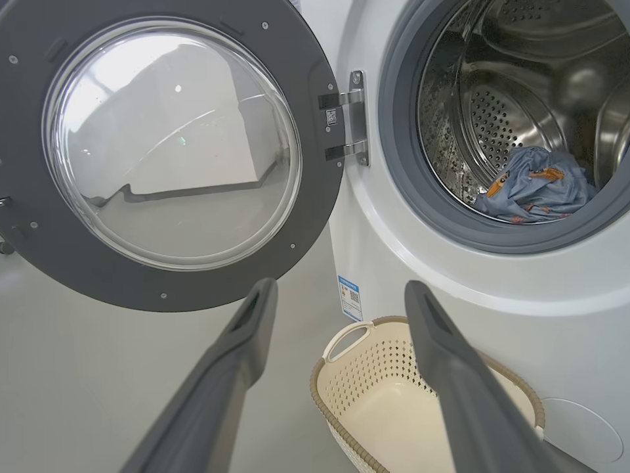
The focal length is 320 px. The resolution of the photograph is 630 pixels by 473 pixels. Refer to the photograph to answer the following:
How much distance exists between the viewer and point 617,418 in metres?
0.341

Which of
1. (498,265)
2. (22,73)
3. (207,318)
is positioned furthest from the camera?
(207,318)

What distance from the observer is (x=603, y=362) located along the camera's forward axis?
332 millimetres

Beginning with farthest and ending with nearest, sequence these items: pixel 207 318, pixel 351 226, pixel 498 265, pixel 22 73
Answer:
1. pixel 207 318
2. pixel 351 226
3. pixel 498 265
4. pixel 22 73

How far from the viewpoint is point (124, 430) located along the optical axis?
0.580 meters

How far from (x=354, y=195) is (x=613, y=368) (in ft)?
1.309

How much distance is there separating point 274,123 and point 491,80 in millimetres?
446

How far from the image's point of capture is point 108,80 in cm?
34.2

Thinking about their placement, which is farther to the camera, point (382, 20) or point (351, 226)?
point (351, 226)

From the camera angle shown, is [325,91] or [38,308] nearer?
[325,91]

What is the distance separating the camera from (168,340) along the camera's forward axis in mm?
780

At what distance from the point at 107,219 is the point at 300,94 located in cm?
28.2

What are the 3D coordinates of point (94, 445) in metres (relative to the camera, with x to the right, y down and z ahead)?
(-0.381, 0.360, 0.562)

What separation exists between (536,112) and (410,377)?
535 mm

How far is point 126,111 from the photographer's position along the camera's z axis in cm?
35.8

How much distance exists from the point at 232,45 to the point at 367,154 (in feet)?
0.787

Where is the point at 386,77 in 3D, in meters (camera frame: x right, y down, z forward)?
(0.096, -0.210, 0.424)

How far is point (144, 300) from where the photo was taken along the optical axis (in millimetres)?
442

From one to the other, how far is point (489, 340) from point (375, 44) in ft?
1.414

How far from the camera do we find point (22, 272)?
1222mm

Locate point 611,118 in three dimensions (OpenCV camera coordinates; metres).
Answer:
(0.491, -0.196, 0.499)

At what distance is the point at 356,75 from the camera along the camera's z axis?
44.9 cm

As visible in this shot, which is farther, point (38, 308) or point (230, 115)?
point (38, 308)
